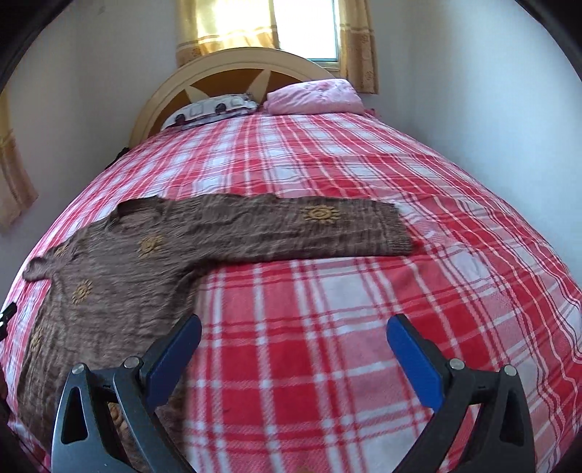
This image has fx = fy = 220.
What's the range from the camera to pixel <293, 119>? 37.2 in
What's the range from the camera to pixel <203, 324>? 7.6 in
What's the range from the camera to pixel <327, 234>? 11.2 in
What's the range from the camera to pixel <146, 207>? 15.9 in
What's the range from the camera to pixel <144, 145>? 42.2 in
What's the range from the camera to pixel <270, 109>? 42.5 in
